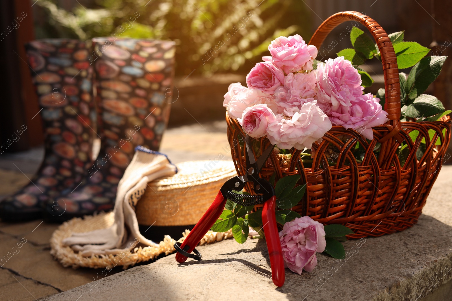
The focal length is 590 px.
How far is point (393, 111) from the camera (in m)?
0.74
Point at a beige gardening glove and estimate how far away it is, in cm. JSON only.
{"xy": [125, 208], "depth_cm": 95.3}
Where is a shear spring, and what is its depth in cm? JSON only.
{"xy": [245, 199], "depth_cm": 73.4}
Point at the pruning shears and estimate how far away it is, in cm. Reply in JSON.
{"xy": [241, 200], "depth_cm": 73.5}
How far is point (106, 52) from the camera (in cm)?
118.9
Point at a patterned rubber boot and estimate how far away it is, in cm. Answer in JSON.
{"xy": [121, 118], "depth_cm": 120.0}
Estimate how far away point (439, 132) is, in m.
0.80
